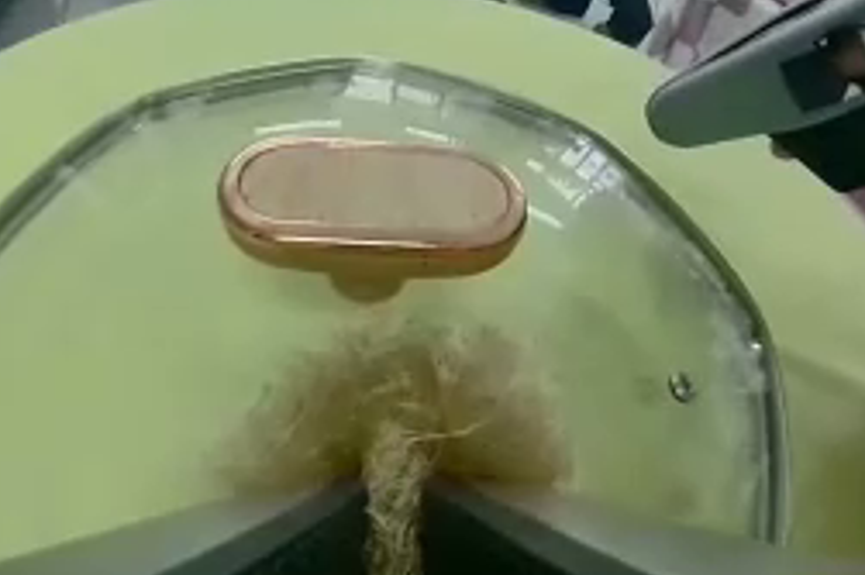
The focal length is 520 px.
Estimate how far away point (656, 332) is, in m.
0.185
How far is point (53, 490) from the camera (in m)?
0.128
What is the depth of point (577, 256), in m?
0.207
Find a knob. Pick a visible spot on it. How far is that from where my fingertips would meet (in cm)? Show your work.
Where the fingertips would meet: pixel (422, 462), depth: about 11.0 cm
Knob: pixel (370, 204), depth: about 12.0 cm
Ahead = object depth - fingertip depth = 12.0 - 11.0 = 1.0 cm
Right of the fingertips: about -1.2 cm
Down from the fingertips: about -5.8 cm
Distance = sqrt(ahead^2 + right^2 + down^2) = sqrt(1.0^2 + (-1.2)^2 + (-5.8)^2) = 6.0 cm
